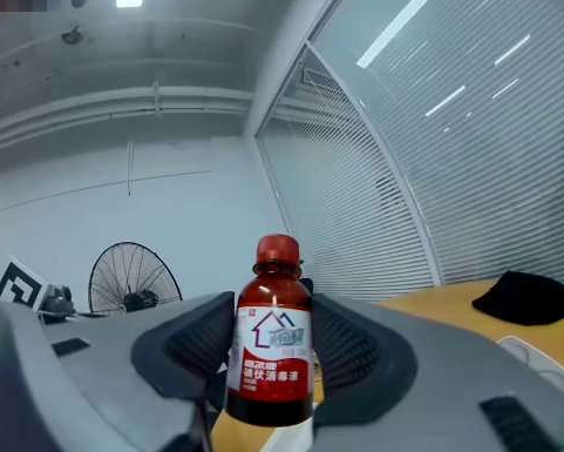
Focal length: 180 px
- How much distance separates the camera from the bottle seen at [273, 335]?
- approx. 10cm
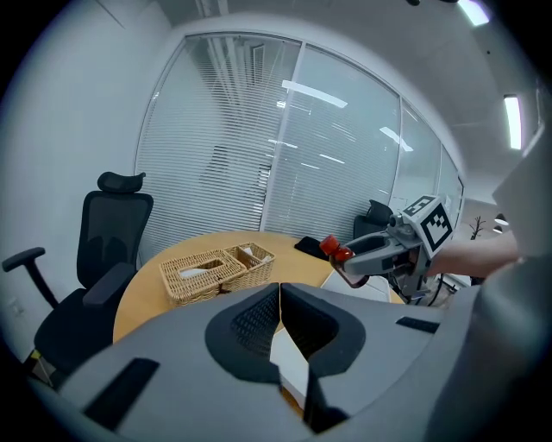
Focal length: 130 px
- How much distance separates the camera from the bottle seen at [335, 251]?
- approx. 20cm
